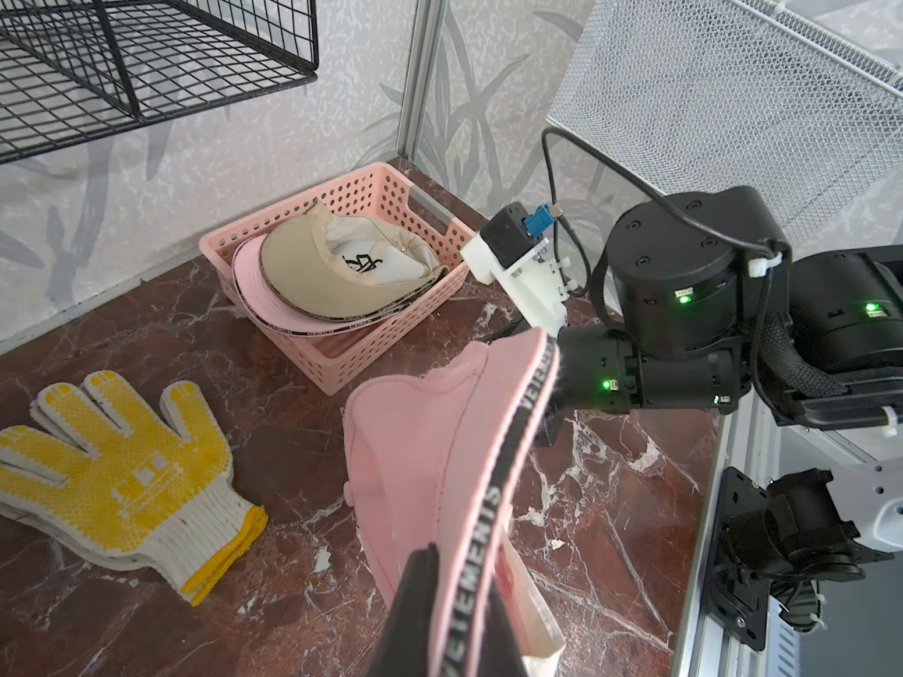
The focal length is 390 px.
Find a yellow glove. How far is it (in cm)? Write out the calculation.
Pixel: (117, 484)
Edges: (39, 422), (262, 530)
Size in pixels = √((262 − 39)² + (530 − 422)²) = 248 px
Real size ≈ 22.2 cm
Distance from the camera = focal length × real size ÷ size in pixels = 390 × 22.2 ÷ 248 = 34.9 cm
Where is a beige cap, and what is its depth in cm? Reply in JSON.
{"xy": [342, 265], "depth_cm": 47.1}
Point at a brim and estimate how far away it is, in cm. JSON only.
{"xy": [272, 311], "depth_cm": 38.7}
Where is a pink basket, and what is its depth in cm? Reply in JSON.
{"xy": [374, 190], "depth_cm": 60.7}
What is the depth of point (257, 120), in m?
0.524
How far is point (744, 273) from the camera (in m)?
0.183
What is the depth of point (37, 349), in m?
0.401
